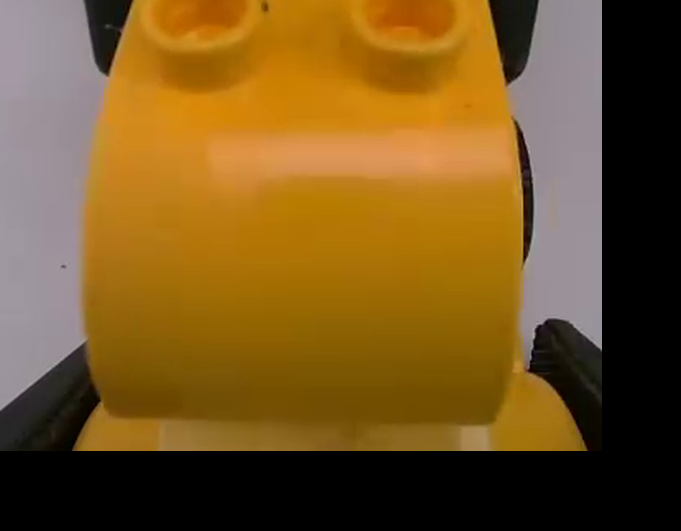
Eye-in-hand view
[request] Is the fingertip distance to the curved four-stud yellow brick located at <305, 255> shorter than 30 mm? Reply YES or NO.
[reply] NO
